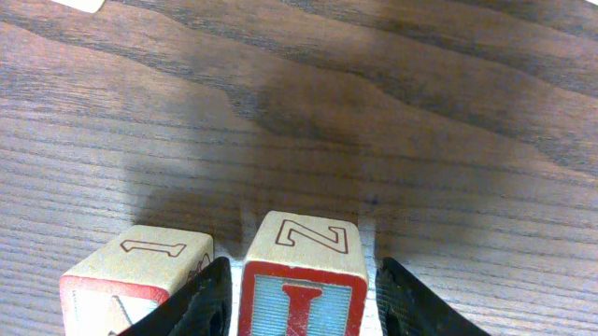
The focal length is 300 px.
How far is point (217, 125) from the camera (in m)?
0.094
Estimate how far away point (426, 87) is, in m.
0.086
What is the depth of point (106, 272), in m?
0.078
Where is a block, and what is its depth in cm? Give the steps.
Pixel: (304, 286)
Edge pixels: (243, 272), (367, 281)
Size in pixels = √((367 - 243)² + (281 - 272)²) = 124 px
True size ≈ 2.9 cm
Distance = focal length · true size / size in pixels = 300 · 2.9 / 124 = 7.0 cm
